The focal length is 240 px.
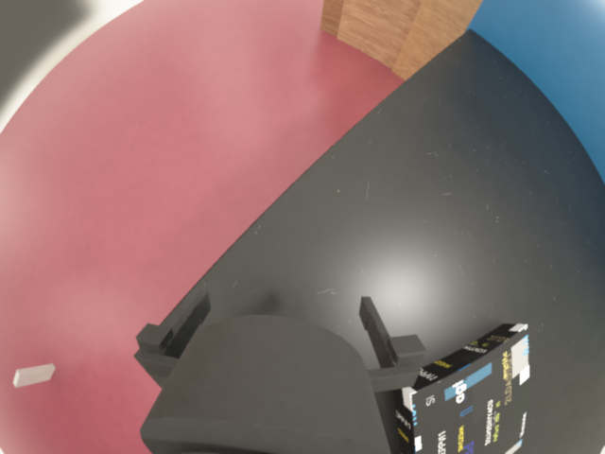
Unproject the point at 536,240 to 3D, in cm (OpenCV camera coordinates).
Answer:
(39.5, 2.3, 27.3)

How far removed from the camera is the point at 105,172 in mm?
1125

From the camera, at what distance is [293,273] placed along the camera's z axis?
0.798 ft

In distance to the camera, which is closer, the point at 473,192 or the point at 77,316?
the point at 473,192

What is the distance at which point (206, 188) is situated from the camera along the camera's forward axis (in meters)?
1.128

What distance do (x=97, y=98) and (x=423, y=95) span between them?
228.5 centimetres

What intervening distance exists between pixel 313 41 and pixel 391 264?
1941 mm

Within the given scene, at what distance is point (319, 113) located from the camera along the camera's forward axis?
1.286m

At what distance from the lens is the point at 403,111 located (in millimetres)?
312

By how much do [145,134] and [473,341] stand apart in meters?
1.692

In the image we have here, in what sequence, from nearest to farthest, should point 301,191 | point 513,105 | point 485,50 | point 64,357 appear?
point 301,191 < point 513,105 < point 485,50 < point 64,357

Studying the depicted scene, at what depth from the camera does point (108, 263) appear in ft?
3.254

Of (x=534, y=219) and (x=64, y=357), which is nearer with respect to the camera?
(x=534, y=219)

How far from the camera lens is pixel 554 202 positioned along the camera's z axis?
0.981ft

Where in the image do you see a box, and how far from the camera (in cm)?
(469, 398), 16.9 cm

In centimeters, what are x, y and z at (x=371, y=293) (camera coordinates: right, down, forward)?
(7.3, 7.0, 24.2)

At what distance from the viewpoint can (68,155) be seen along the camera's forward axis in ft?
3.766

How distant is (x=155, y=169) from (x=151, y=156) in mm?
105
